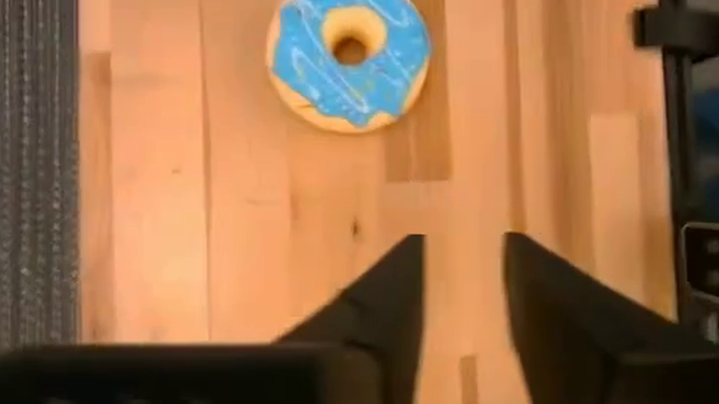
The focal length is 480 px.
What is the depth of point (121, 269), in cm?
23.9
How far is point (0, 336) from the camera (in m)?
0.23
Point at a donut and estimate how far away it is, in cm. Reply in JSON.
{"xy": [348, 6], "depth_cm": 24.1}
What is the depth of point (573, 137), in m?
0.29
